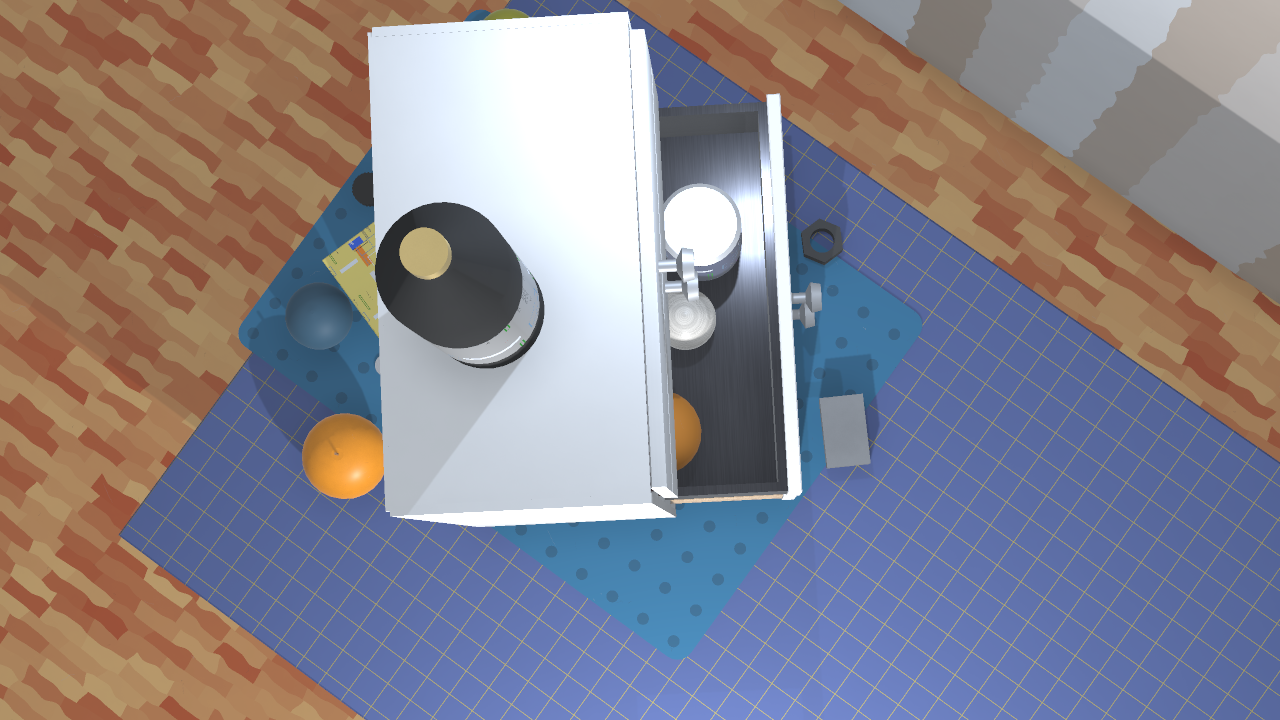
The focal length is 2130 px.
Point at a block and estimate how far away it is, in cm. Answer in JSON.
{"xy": [844, 431], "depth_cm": 208.6}
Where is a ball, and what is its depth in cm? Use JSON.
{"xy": [319, 316], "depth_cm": 208.4}
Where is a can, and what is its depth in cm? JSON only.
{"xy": [703, 228], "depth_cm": 188.7}
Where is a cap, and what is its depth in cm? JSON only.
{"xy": [364, 189], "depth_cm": 214.5}
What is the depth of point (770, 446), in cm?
197.6
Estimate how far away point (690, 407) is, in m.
1.934
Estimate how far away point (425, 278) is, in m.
1.314
